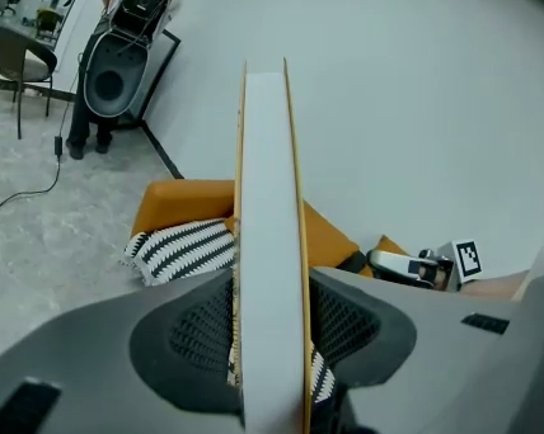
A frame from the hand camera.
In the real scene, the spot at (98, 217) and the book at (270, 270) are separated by 121.1cm, point to point.
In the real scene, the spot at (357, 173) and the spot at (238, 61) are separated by 115.0cm, point to point.
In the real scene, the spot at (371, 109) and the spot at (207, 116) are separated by 113.0cm, point to point.
